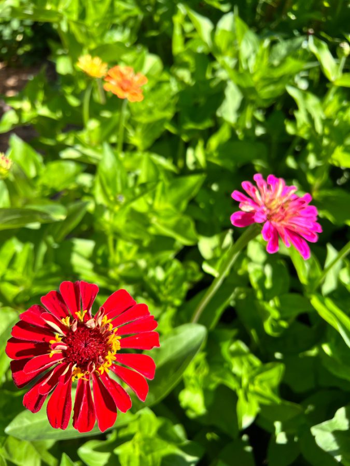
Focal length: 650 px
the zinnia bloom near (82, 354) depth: 31.4 centimeters.
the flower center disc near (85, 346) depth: 31.7 centimeters.
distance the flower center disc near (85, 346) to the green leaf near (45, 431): 7.0 centimeters.
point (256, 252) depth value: 47.4 centimeters.
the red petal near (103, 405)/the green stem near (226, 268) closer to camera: The red petal.
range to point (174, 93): 55.5 centimeters.
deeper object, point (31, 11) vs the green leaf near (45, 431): Point (31, 11).
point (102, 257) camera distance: 48.4 centimeters.
